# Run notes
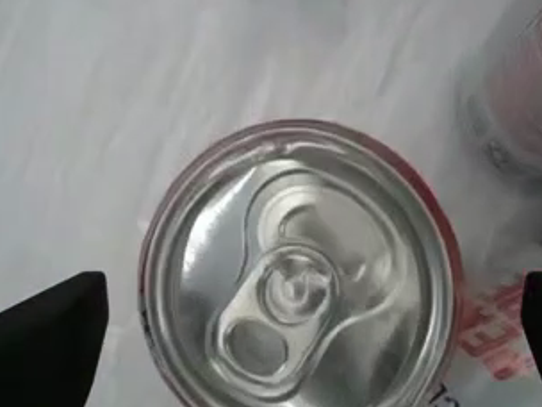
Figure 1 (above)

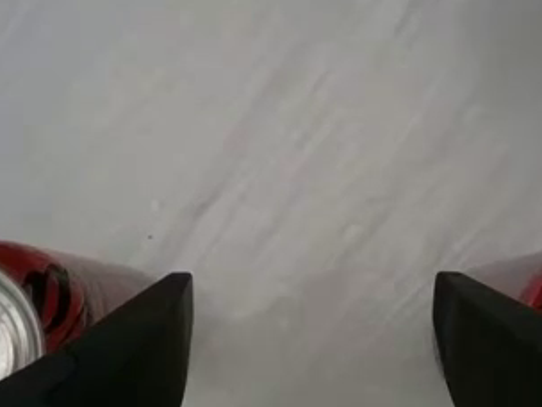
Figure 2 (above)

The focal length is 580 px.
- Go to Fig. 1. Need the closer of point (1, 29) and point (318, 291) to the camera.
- That would be point (318, 291).
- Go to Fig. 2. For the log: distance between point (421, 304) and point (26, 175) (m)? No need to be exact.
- Approximately 0.20 m.
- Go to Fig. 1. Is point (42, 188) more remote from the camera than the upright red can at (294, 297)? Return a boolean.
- True
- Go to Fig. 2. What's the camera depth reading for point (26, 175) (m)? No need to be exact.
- 0.28 m, roughly.
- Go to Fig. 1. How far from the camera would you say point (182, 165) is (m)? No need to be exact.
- Maybe 0.23 m.
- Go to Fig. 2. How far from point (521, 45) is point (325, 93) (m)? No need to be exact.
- About 0.10 m.
